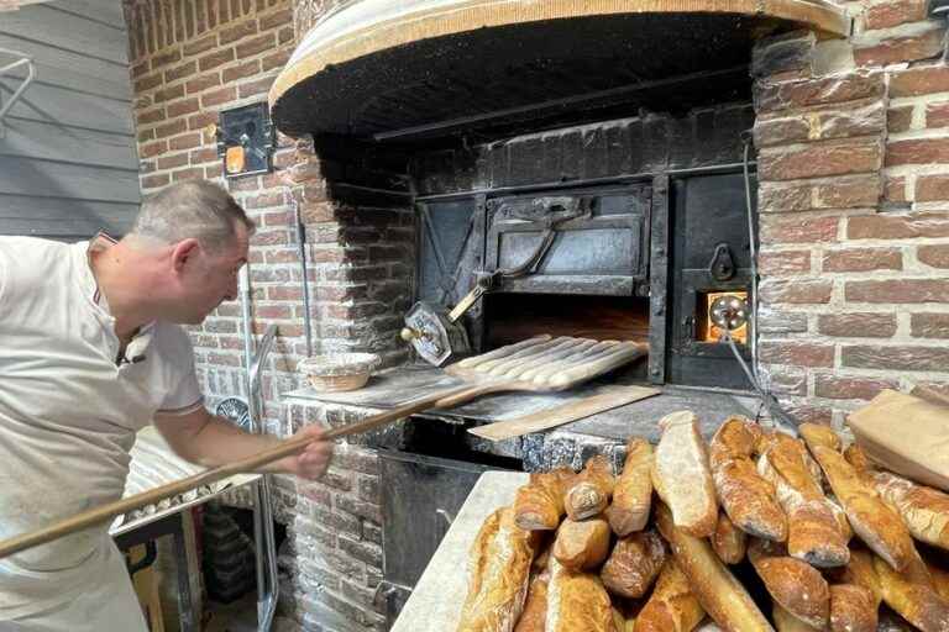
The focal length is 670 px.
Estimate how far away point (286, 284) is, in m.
2.211
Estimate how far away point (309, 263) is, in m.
2.142
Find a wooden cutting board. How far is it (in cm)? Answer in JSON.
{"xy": [562, 414], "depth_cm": 150.5}
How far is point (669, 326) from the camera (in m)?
1.799
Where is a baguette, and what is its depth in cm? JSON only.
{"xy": [805, 506], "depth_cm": 88.3}
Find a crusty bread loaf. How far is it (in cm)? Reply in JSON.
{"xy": [685, 475], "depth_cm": 95.2}
